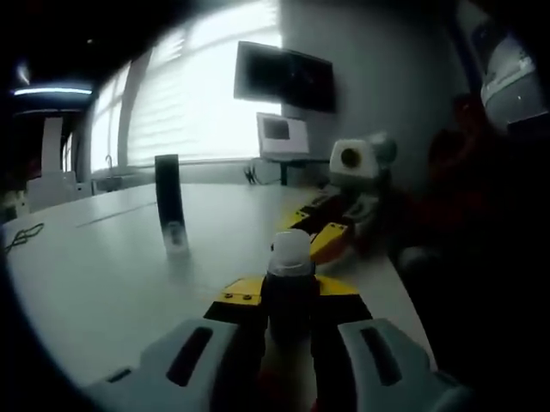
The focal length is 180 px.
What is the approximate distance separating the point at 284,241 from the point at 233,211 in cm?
34.9

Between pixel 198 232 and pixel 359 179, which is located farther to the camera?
pixel 198 232

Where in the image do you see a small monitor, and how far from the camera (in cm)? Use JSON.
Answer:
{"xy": [282, 136], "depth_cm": 99.3}

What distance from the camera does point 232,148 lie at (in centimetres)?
126.4

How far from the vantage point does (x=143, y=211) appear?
40.5 cm

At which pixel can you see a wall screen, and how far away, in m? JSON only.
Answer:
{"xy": [284, 77], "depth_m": 0.849}

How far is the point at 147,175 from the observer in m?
1.434

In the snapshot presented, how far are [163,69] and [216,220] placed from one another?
2046 mm

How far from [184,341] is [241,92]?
97.7cm

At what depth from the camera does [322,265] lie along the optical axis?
0.194 m

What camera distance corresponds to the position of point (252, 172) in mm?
909

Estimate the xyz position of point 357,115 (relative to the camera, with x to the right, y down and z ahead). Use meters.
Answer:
(0.484, -0.548, 0.990)

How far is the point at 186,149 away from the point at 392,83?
1.679 m

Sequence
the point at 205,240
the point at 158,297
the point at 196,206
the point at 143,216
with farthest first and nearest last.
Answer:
the point at 196,206 > the point at 143,216 > the point at 205,240 > the point at 158,297

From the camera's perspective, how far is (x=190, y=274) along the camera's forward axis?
183 millimetres

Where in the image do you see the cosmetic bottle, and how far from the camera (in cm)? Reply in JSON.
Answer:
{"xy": [290, 297], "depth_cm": 9.1}

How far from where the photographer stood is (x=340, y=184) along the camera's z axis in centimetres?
23.8

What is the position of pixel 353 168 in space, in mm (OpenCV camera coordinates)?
(92, -42, 213)

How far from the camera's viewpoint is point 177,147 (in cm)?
136.3

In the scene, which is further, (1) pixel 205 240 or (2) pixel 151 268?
(1) pixel 205 240

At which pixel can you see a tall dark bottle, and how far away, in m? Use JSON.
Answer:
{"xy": [168, 203], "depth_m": 0.182}
